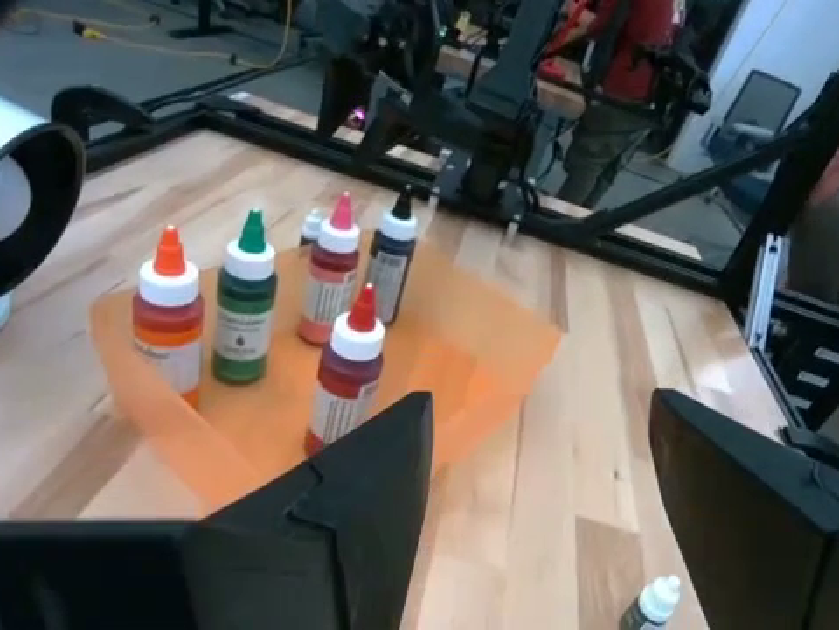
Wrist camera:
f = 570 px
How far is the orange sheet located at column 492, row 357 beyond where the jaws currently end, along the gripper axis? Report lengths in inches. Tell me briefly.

13.4 in ahead.

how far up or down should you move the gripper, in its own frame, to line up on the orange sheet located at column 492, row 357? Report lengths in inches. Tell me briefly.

You'd move 5.4 in down.

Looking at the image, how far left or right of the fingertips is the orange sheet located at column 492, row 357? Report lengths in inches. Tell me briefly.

Looks like 0.6 in to the left.

